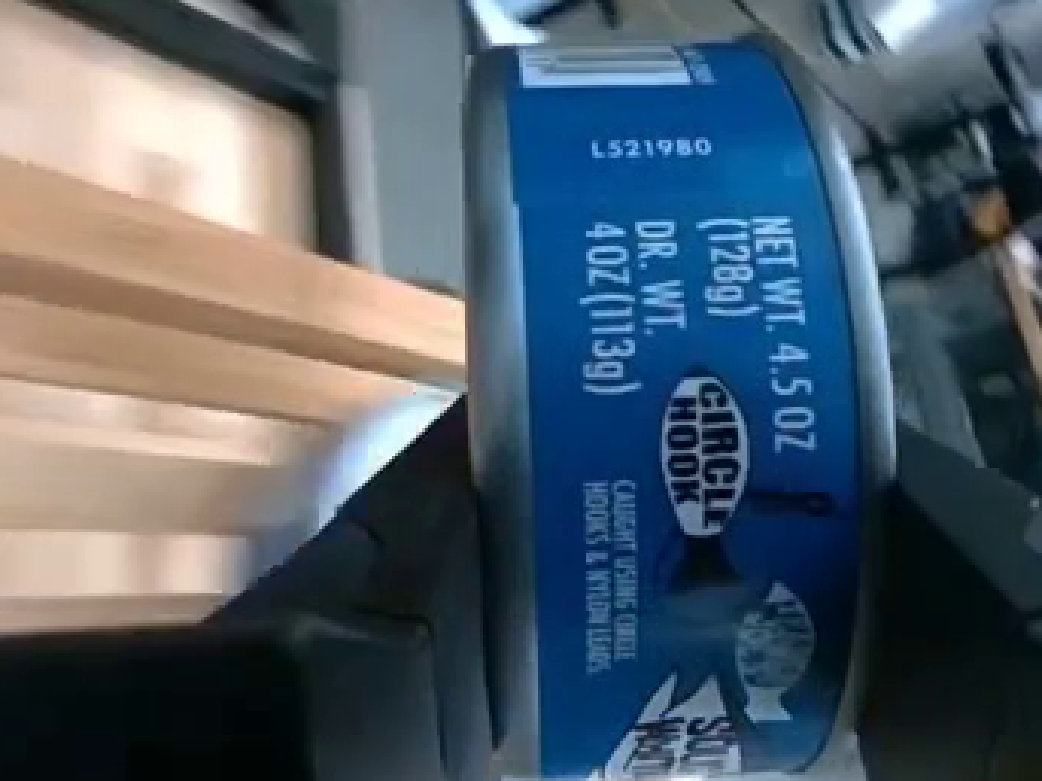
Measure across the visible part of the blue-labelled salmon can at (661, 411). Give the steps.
True size: about 3.4 cm
Edges: (473, 416), (892, 405)
Size in the image = sqrt((892 - 473)^2 + (416 - 405)^2) = 419 px
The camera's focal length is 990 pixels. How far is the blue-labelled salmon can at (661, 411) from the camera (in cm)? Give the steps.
Depth = focal length * true size / size in the image = 990 * 3.4 / 419 = 8.0 cm
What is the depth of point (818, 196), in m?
0.09
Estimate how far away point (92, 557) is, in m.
0.18
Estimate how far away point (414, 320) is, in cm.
27.6
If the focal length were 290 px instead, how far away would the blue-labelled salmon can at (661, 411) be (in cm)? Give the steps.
Depth = focal length * true size / size in the image = 290 * 3.4 / 419 = 2.4 cm
